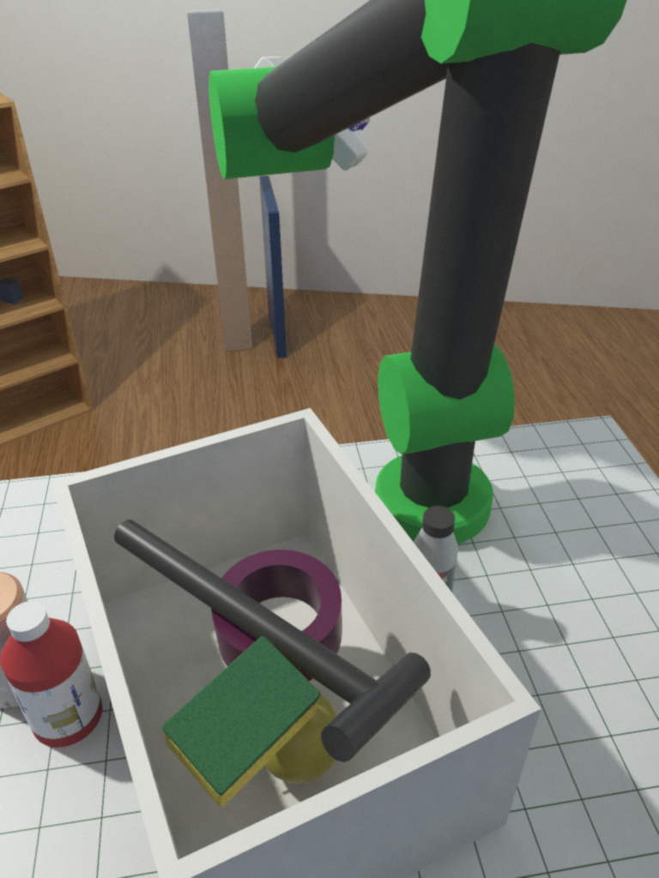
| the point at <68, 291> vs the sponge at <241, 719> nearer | The sponge at <241, 719> |
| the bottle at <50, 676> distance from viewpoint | 604 mm |
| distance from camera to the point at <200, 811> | 615 mm |
